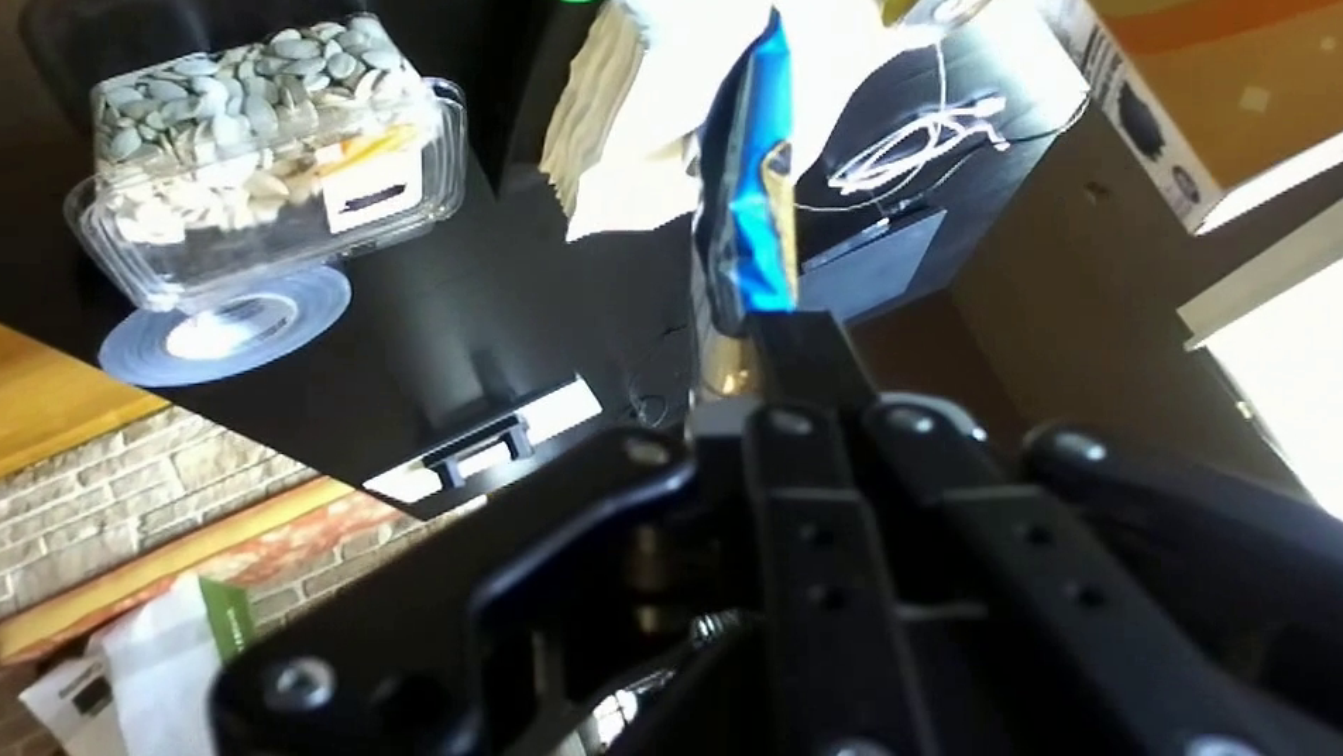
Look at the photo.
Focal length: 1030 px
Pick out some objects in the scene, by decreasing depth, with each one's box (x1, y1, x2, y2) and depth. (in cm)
1. white plastic bag: [95, 575, 253, 756]; 221.4 cm
2. roll of tape: [99, 267, 351, 388]; 69.1 cm
3. clear plastic seed container: [66, 16, 467, 312]; 49.7 cm

